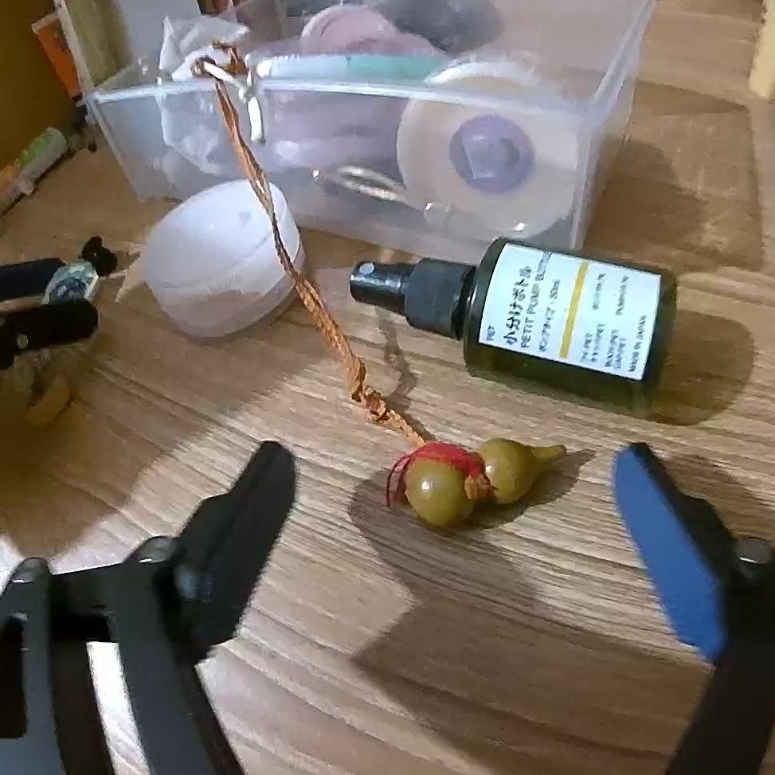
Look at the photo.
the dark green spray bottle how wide 36mm
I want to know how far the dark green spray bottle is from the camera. 118mm
